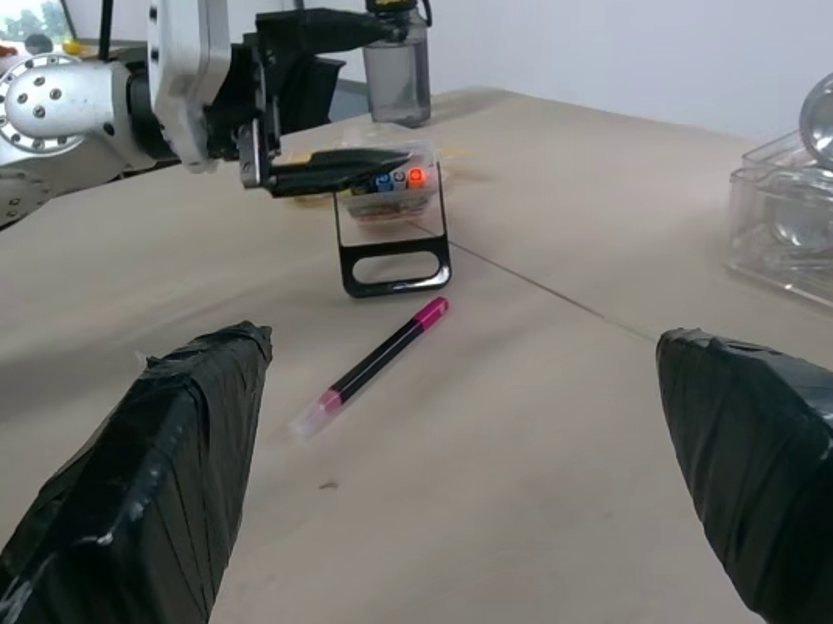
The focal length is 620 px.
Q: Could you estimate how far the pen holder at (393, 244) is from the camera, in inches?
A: 16.7 inches
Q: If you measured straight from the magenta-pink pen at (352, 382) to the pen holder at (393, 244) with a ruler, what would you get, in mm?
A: 120 millimetres
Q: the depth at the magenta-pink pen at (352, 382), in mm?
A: 340 millimetres
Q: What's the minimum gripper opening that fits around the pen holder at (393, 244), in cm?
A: 8.2 centimetres
